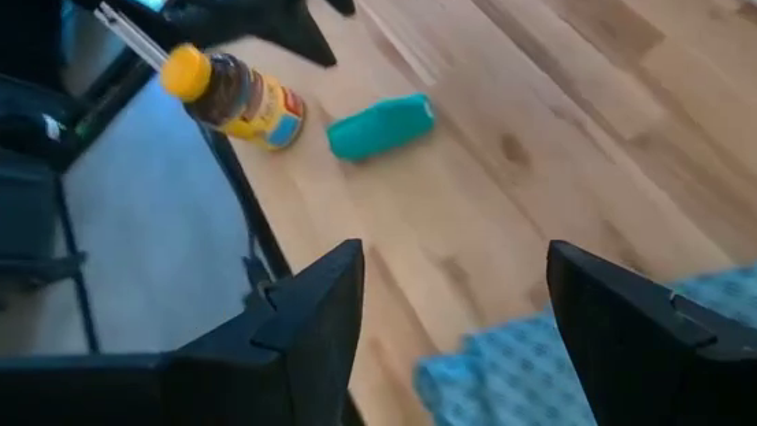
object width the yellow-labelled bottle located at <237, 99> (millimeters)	67
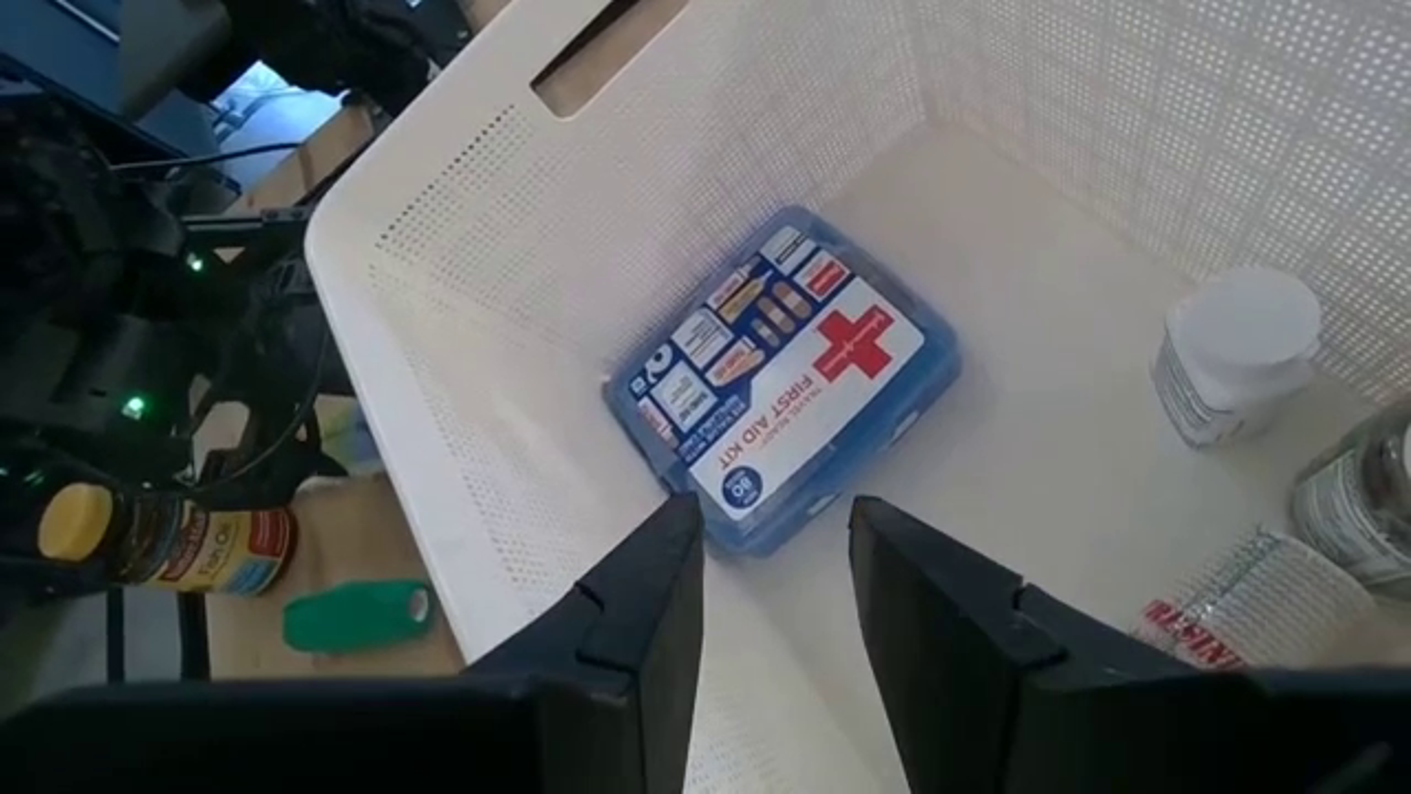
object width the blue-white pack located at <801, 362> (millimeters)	154
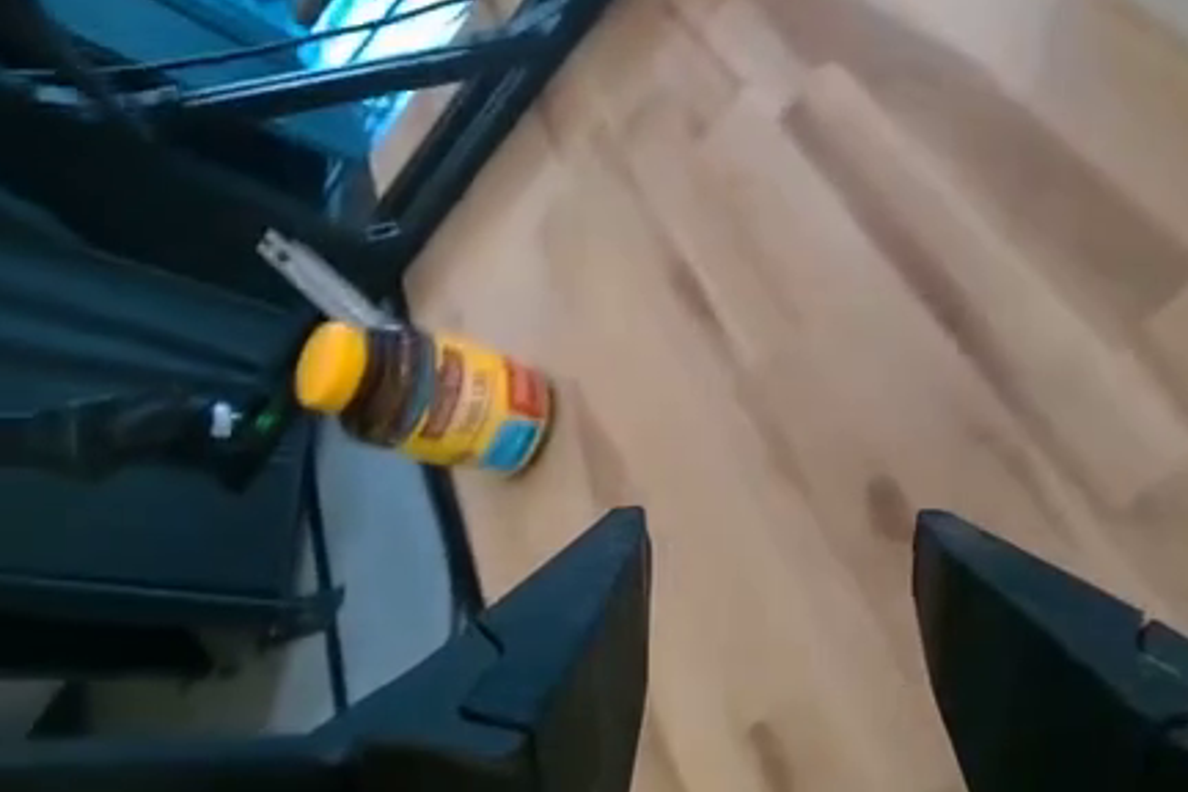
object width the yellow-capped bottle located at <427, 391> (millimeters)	68
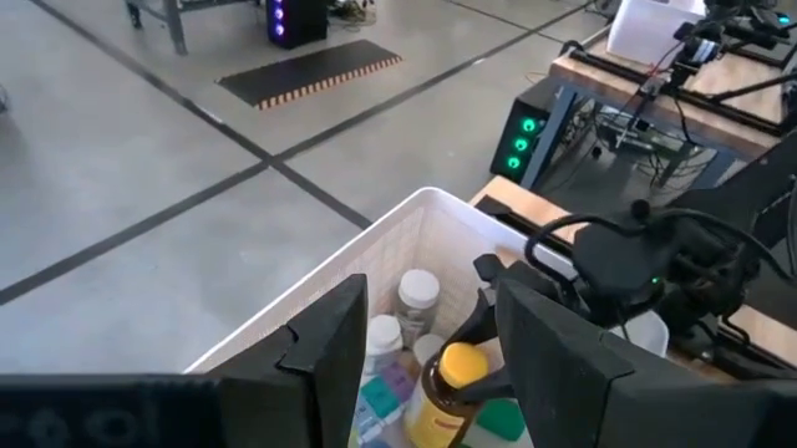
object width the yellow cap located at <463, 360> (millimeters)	47
